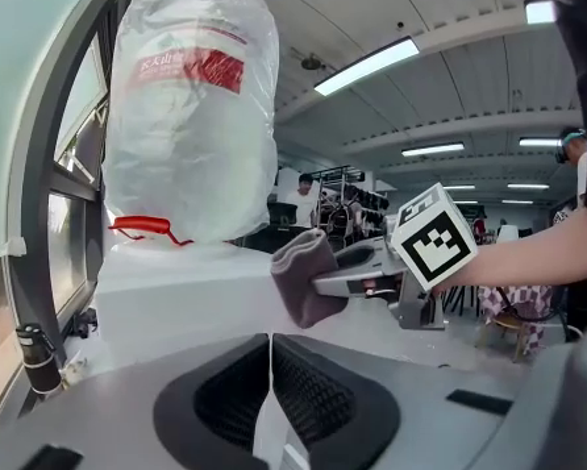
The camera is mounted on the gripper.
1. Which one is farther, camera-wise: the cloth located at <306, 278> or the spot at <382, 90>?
the spot at <382, 90>
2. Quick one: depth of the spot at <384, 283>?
21.1 centimetres
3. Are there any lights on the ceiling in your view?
Yes, several long lights are on the ceiling.
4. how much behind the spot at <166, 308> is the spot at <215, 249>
10.9 centimetres
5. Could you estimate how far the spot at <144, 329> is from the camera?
14.5 centimetres
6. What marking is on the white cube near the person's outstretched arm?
Black-and-white square fiducial markers
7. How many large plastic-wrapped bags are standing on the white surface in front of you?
There is one large plastic-wrapped bag.
